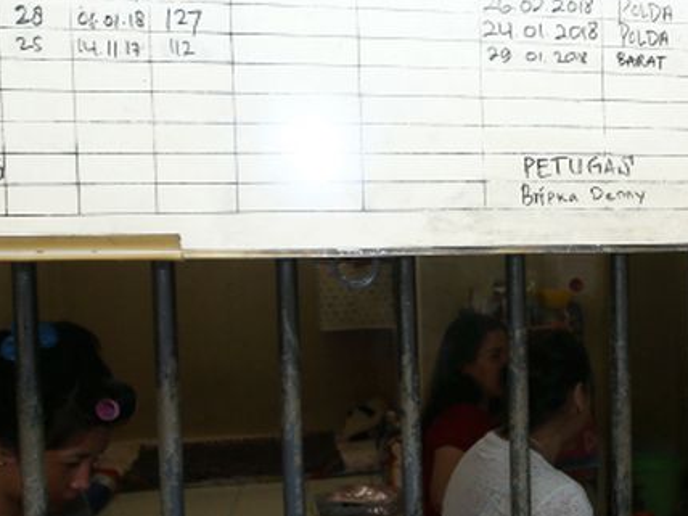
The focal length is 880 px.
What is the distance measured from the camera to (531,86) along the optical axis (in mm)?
1142

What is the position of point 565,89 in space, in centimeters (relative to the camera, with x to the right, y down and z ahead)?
(30, -23, 115)

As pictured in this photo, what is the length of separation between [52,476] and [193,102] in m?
1.22

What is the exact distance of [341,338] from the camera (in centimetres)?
713

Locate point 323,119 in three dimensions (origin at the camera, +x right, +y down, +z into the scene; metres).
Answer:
(-0.02, -0.17, 1.12)

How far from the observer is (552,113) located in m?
1.15

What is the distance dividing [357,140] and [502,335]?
2672 millimetres

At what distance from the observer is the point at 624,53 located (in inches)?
45.3

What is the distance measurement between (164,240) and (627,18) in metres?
0.67

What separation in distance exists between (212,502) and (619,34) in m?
5.41

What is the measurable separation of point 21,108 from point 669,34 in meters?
0.83

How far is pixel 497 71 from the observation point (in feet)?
3.73

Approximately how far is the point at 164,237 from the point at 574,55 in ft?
1.89

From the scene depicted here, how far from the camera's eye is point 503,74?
3.73ft

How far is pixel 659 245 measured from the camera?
1.16 meters

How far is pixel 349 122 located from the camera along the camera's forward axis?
1.12 m

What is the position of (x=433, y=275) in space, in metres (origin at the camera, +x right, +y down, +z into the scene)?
(0.61, 0.11, 5.65)

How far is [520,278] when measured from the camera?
1200 millimetres
